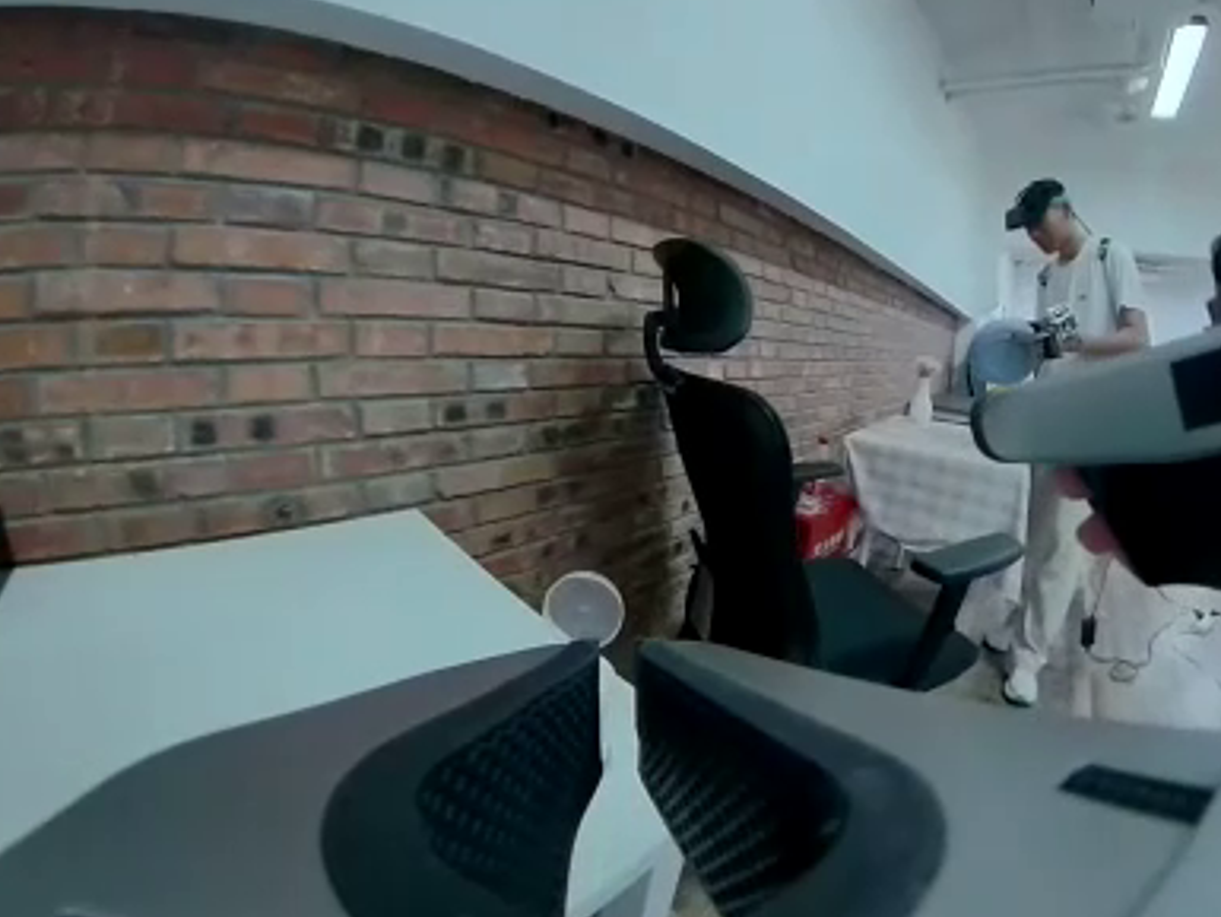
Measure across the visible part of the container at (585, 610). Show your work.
Physical size ≈ 6.0 cm
Edges: (552, 584), (620, 629)
Size in the image = √((620 − 552)² + (629 − 584)²) = 82 px
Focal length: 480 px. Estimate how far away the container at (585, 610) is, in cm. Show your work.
Depth = focal length × physical size ÷ size in the image = 480 × 6.0 ÷ 82 = 35.1 cm
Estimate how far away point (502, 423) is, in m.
0.818
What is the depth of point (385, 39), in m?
0.492
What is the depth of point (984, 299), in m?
3.762
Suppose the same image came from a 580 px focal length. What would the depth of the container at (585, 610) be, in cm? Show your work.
Depth = focal length × physical size ÷ size in the image = 580 × 6.0 ÷ 82 = 42.4 cm
